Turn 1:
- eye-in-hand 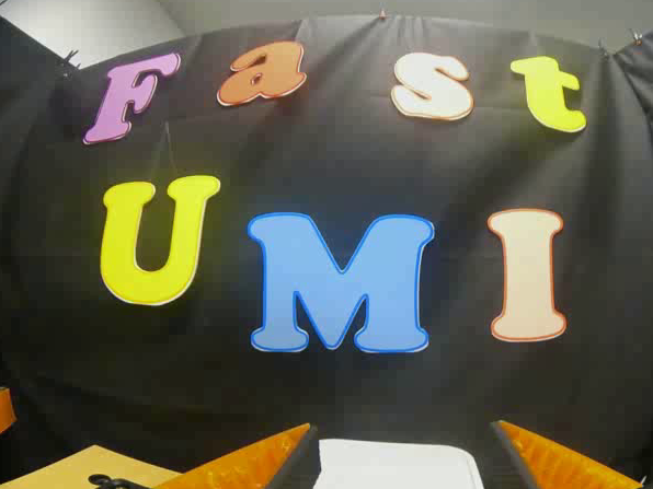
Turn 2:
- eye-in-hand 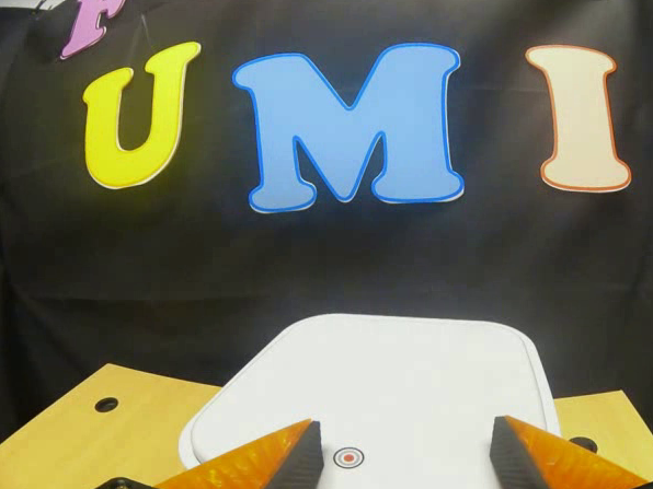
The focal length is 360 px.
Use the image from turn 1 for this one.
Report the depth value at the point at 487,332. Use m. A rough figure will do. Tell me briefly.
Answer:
0.57 metres.
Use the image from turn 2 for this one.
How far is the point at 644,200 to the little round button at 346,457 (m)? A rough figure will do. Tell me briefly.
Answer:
I get 0.61 metres.
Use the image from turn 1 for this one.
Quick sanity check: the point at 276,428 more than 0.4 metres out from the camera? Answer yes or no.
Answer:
yes
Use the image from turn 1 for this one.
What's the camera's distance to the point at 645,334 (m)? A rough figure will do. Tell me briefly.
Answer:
It's 0.48 metres away.
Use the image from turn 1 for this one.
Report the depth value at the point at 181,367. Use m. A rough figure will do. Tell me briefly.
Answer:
The point at 181,367 sits about 0.62 metres away.
